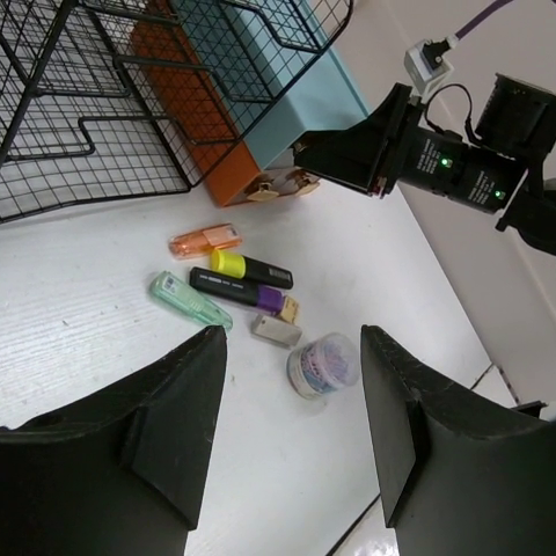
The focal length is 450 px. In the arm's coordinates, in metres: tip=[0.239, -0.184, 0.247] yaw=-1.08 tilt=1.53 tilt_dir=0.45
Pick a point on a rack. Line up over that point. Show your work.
Rack: at (51, 122)
Going straight down, the gripper lands at: (55, 471)
Error right in the image ≈ -0.093 m
Error up in the image ≈ 0.284 m
Image right, in the arm's axes = (cos(yaw), sin(yaw)) = (cos(-1.08), sin(-1.08)) = (0.471, -0.882)
Image up, in the arm's axes = (-sin(yaw), cos(yaw)) = (0.882, 0.471)
Move = error right × image right + error up × image up = -0.093 × (0.471, -0.882) + 0.284 × (0.882, 0.471) = (0.207, 0.216) m
Goal = tip + move = (0.239, -0.184) + (0.207, 0.216) = (0.446, 0.032) m
Distance to move = √(0.207² + 0.216²) = 0.299 m
Lined up before the move (within 0.02 m)? 0.299 ≥ 0.02, so no
